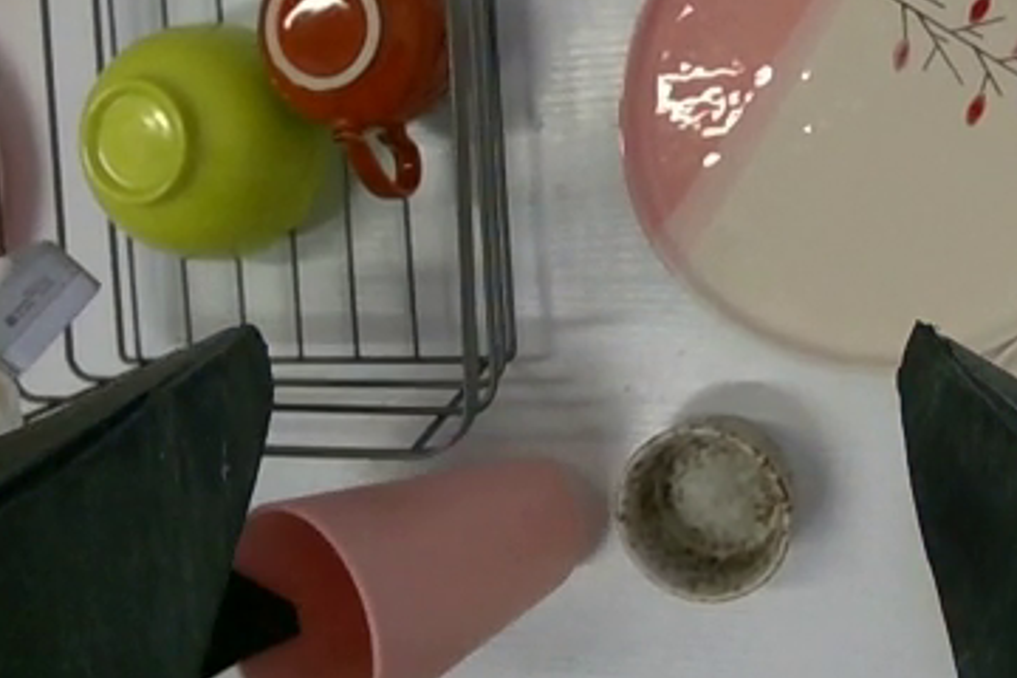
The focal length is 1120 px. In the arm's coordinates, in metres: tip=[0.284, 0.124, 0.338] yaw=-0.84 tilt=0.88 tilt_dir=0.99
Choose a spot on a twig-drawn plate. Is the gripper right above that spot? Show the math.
Twig-drawn plate: pixel (888, 97)
Spot straight below the gripper: (850, 239)
Gap right in the picture ≈ 0.015 m
Gap up in the picture ≈ 0.058 m
Picture right, in the arm's axes = (cos(yaw), sin(yaw)) = (cos(-0.84), sin(-0.84)) = (0.667, -0.745)
Picture up, in the arm's axes = (-sin(yaw), cos(yaw)) = (0.745, 0.667)
Move = gap right × picture right + gap up × picture up = 0.015 × (0.667, -0.745) + 0.058 × (0.745, 0.667) = (0.053, 0.028) m
Goal = tip + move = (0.284, 0.124) + (0.053, 0.028) = (0.337, 0.152) m
Length of the move = √(0.053² + 0.028²) = 0.060 m
Lined up (within 0.02 m)? 0.060 ≥ 0.02, so no
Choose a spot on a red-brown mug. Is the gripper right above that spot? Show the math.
Red-brown mug: pixel (354, 1)
Spot straight below the gripper: (850, 239)
Gap right in the picture ≈ -0.179 m
Gap up in the picture ≈ 0.094 m
Picture right, in the arm's axes = (cos(yaw), sin(yaw)) = (cos(-0.84), sin(-0.84)) = (0.667, -0.745)
Picture up, in the arm's axes = (-sin(yaw), cos(yaw)) = (0.745, 0.667)
Move = gap right × picture right + gap up × picture up = -0.179 × (0.667, -0.745) + 0.094 × (0.745, 0.667) = (-0.049, 0.196) m
Goal = tip + move = (0.284, 0.124) + (-0.049, 0.196) = (0.235, 0.320) m
Length of the move = √((-0.049)² + 0.196²) = 0.202 m
Lined up (within 0.02 m)? 0.202 ≥ 0.02, so no
